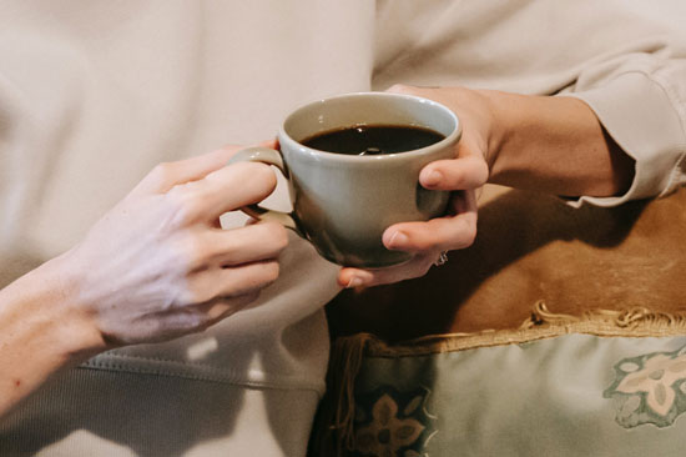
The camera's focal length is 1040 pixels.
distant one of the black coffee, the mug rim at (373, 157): The black coffee.
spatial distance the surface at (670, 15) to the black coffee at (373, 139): 32.5 centimetres.
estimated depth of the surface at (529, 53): 79.5 centimetres.
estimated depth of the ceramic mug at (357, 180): 49.9 centimetres.
